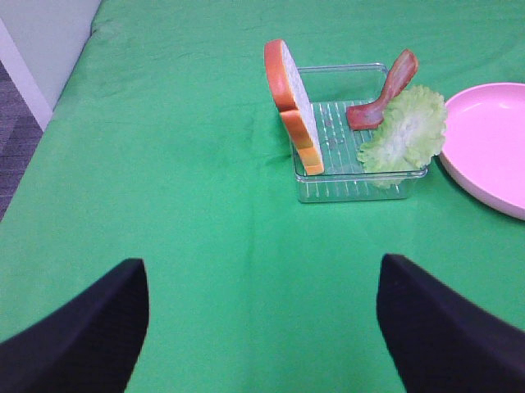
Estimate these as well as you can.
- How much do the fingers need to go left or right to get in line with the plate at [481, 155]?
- Right: 0.258 m.
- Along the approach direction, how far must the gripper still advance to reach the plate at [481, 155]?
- Approx. 0.342 m.
